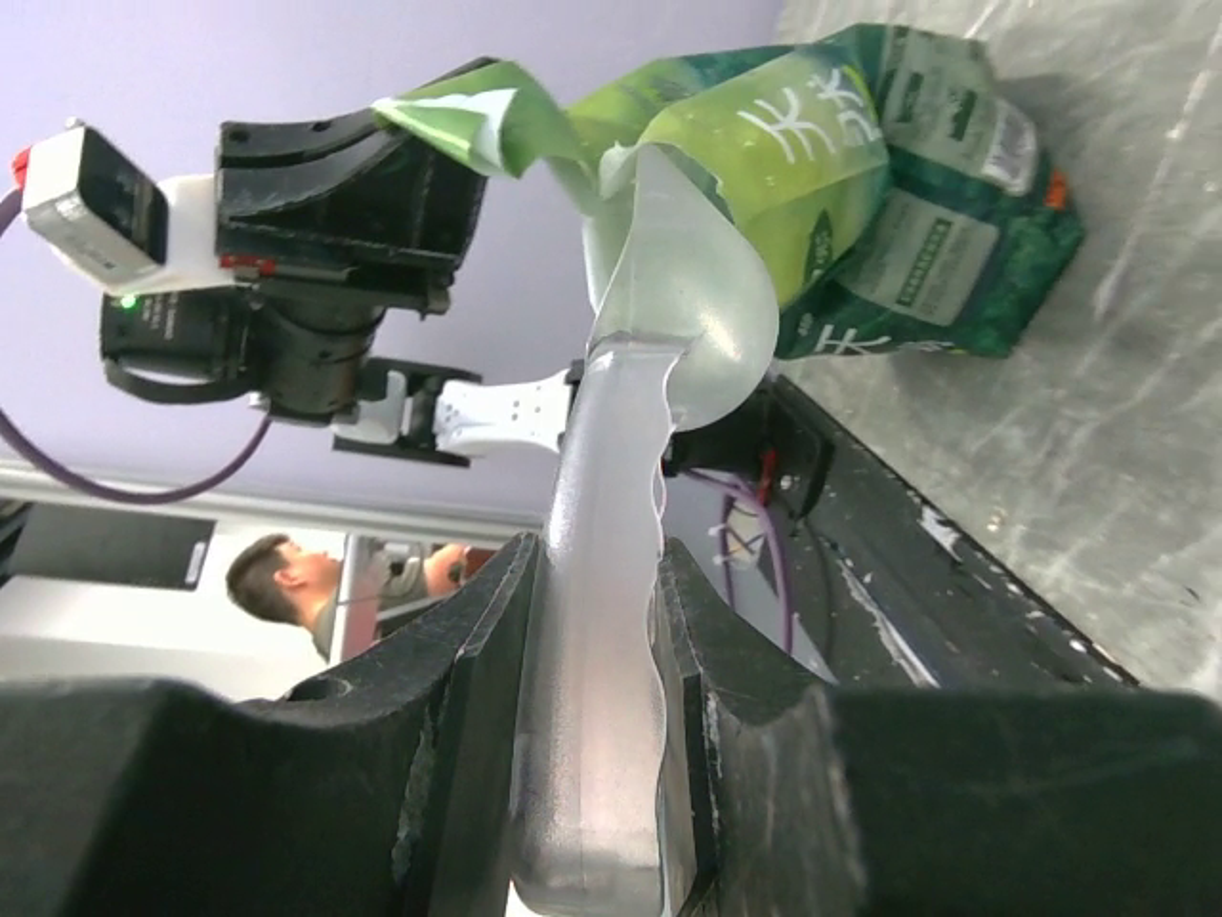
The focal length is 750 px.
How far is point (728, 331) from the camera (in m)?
0.186
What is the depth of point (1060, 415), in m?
0.294
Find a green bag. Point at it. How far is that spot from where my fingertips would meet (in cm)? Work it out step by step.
Where the fingertips would meet: at (598, 547), depth: about 14.9 cm
Green bag: at (974, 237), depth: about 30.0 cm
Ahead = object depth - fingertip depth = 30.0 - 14.9 = 15.1 cm
Right of the fingertips: about 14.6 cm
Down from the fingertips: about -10.5 cm
Distance = sqrt(ahead^2 + right^2 + down^2) = sqrt(15.1^2 + 14.6^2 + (-10.5)^2) = 23.5 cm
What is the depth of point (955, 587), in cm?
33.9
